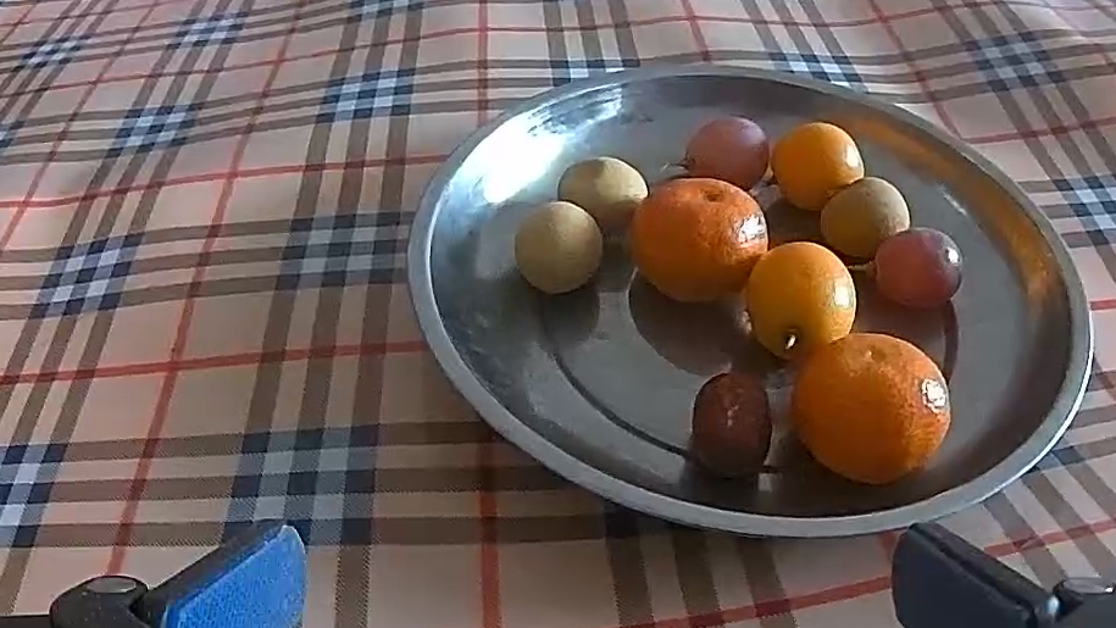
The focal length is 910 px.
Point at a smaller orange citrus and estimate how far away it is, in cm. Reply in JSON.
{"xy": [801, 296], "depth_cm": 25.8}
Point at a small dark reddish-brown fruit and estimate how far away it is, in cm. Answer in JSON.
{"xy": [734, 421], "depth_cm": 23.6}
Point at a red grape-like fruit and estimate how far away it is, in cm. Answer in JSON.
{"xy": [920, 266], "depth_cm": 28.2}
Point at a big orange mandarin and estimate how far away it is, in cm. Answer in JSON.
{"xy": [871, 409], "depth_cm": 22.5}
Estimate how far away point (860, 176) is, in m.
0.315
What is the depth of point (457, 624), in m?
0.205
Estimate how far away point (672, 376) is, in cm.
27.0
